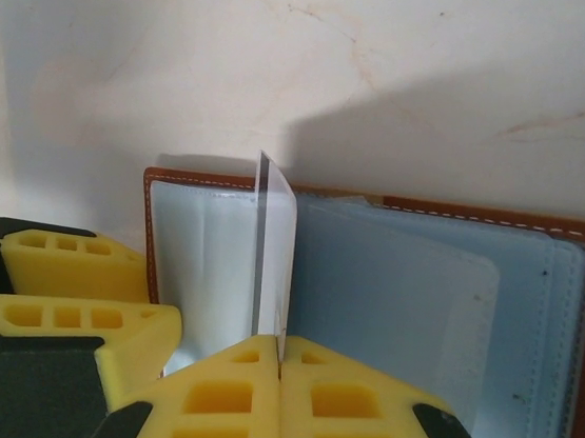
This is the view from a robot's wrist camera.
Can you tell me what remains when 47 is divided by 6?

The remainder is 5.

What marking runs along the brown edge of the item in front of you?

A line of pale stitching runs along the brown edge.

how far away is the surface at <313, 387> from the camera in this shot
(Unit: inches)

around 2.8 inches

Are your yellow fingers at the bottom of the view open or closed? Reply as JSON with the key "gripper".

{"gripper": "closed"}

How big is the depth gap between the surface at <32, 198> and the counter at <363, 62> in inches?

around 6.0 inches

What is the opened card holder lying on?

The card holder is lying on a pale, marble-like surface.

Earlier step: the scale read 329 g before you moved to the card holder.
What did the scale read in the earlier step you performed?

The scale read 329 g.

